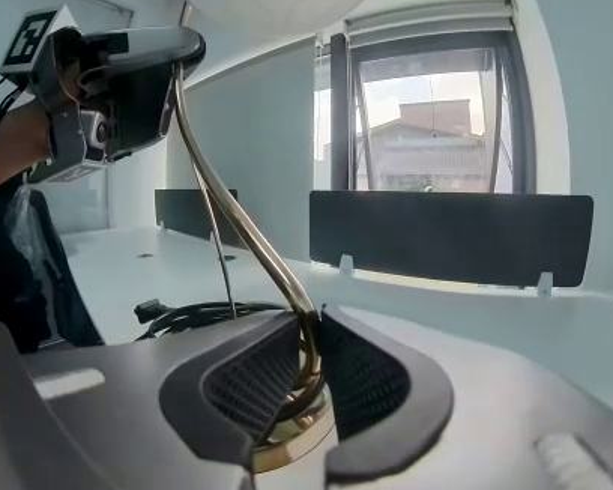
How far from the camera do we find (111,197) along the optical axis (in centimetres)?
124.0

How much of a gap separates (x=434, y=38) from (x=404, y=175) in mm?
597

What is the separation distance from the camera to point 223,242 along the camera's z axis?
38.49 inches

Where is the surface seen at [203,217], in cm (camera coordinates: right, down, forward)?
(-48.3, -11.9, 101.7)

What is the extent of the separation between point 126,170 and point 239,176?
0.917 m

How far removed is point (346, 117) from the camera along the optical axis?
0.850m

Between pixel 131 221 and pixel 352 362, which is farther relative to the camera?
pixel 131 221

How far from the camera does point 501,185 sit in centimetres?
70.9

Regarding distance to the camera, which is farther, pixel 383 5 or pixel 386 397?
pixel 383 5

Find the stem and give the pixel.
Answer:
(256, 236)

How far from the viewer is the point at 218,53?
912mm

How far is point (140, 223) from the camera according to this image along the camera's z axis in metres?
1.421

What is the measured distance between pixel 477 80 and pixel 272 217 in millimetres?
1074

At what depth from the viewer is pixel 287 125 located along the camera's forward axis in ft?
2.929

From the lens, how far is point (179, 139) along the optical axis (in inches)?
52.83

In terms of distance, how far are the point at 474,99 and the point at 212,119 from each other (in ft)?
4.365

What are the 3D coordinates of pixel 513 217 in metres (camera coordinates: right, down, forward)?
(0.487, -0.044, 0.417)

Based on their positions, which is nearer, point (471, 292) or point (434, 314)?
point (434, 314)
